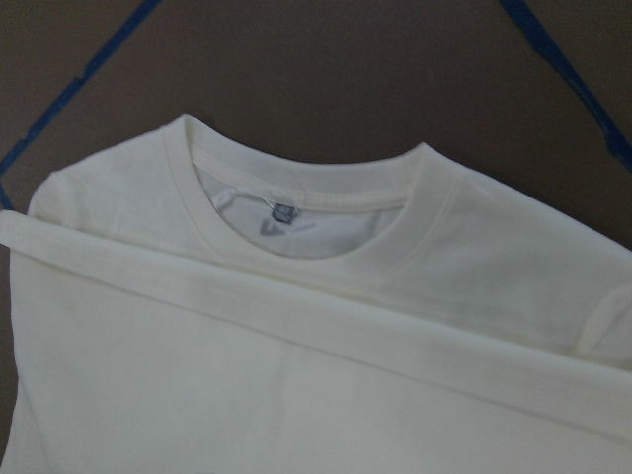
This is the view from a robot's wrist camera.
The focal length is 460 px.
Q1. distance from camera to pixel x=231, y=249, in mm? Tell me briefly.
A1. Pixel x=231, y=249 sits about 314 mm away.

Q2. Pixel x=342, y=72 or pixel x=114, y=278, farther from camera? Tell me briefly.
A2. Pixel x=114, y=278, I'd say.

Q3. Say whether pixel x=516, y=176 sits closer to the lens than pixel x=252, y=446 does.
A3. Yes.

